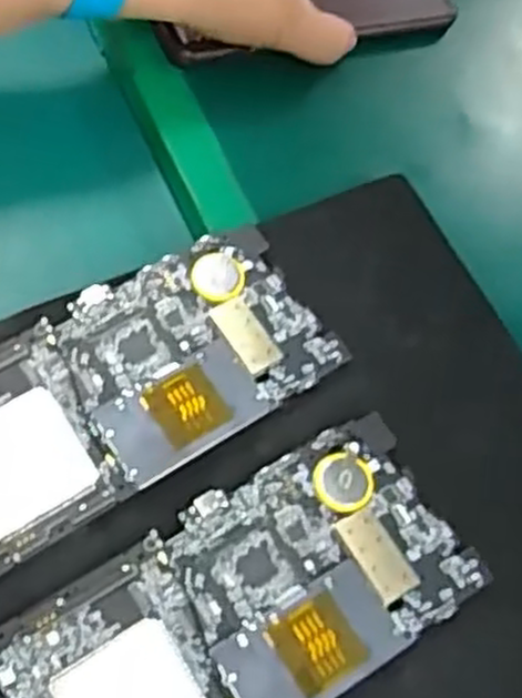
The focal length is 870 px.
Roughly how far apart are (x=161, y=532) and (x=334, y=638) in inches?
2.59

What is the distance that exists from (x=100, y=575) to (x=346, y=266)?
0.154 meters

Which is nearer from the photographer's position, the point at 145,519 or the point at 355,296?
the point at 145,519

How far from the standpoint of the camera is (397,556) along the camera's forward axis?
0.304 meters

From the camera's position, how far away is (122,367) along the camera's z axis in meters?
0.316

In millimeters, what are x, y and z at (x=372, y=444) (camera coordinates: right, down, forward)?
(39, 34, 318)

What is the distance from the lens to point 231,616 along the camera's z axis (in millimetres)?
288

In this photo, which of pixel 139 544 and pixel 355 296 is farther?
pixel 355 296

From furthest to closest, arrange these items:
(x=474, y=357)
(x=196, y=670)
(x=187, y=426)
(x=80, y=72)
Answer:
(x=80, y=72)
(x=474, y=357)
(x=187, y=426)
(x=196, y=670)

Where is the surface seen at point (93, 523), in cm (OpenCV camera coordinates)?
(-5.7, 5.9, 29.4)

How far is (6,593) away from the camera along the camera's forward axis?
280 mm

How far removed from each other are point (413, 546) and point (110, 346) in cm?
12.8

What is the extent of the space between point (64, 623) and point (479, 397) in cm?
17.2

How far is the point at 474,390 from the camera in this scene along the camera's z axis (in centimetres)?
34.0

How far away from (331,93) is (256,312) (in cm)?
16.7

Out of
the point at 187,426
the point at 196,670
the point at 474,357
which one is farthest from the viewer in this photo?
the point at 474,357

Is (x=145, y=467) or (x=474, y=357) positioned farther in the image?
(x=474, y=357)

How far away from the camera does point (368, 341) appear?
0.346 m

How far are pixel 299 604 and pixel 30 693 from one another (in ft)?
0.298

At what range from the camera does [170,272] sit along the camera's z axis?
0.333 metres

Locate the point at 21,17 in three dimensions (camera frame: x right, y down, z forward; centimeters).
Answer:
(-9.4, -13.0, 32.7)

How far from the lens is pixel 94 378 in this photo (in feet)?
1.024

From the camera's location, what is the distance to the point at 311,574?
298 millimetres
